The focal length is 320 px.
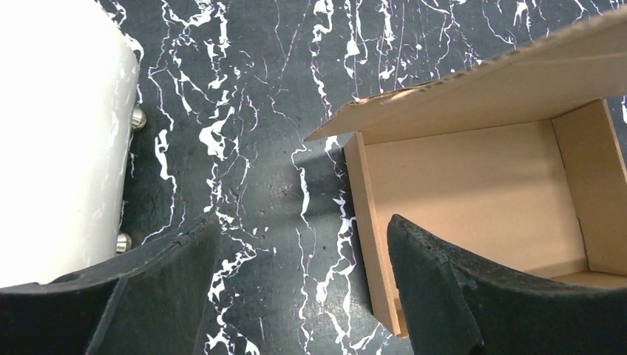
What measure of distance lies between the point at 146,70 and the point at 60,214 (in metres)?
0.224

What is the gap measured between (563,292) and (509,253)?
14.06 inches

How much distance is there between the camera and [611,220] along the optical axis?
327 millimetres

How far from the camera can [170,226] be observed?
320 millimetres

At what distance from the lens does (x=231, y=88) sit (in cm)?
34.6

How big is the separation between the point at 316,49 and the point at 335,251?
0.225m

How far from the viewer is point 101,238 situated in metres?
0.207

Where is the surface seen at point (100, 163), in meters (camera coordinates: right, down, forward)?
(-0.135, -0.011, 0.207)

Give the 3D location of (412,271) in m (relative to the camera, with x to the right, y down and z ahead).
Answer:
(0.037, 0.032, 0.113)

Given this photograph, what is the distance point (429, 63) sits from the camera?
37.3 centimetres

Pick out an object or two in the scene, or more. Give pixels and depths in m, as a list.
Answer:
- paper box (473, 185): 0.357 m
- white cylinder (59, 133): 0.166 m
- table (251, 111): 0.344 m

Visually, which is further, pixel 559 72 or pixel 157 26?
pixel 157 26

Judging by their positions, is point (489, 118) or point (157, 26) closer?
point (489, 118)

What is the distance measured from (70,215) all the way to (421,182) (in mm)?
312

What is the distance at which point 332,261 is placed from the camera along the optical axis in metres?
0.331

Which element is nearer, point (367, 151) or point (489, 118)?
point (489, 118)

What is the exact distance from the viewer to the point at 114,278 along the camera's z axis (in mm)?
73

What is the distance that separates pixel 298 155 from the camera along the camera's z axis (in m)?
0.343
